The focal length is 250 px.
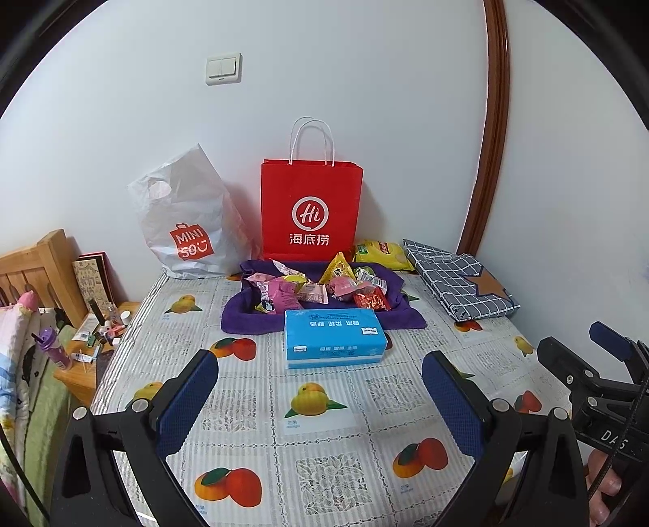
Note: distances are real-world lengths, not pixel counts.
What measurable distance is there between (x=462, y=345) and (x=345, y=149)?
21.39 inches

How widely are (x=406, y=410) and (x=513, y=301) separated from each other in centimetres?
48.3

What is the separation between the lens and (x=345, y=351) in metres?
0.364

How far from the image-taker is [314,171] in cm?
50.7

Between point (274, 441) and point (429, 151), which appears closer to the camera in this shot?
point (274, 441)

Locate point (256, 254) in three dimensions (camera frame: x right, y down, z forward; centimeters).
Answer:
(-16.5, -7.2, 64.3)

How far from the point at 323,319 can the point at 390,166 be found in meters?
0.485

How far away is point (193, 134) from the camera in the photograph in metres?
0.490

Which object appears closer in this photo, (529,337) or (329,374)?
(329,374)

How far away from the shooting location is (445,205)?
0.713 meters

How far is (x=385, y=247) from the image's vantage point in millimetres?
699

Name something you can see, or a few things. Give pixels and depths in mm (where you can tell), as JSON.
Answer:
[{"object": "red paper bag", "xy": [311, 211], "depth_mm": 560}, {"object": "cluttered wooden nightstand", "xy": [93, 345]}, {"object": "yellow snack bag", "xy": [383, 253], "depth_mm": 673}, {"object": "folded grey checked cloth", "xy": [460, 280], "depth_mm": 630}, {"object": "fruit-print tablecloth", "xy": [325, 446], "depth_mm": 265}, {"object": "blue tissue box", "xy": [334, 339], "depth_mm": 362}]

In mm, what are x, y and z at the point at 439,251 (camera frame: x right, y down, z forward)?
(405, -100, 770)

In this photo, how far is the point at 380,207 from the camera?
69.2 centimetres

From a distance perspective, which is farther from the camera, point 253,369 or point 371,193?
point 371,193

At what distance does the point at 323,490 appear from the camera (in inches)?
8.40

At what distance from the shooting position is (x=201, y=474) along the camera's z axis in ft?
0.682

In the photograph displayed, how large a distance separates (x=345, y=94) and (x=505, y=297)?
2.232 feet
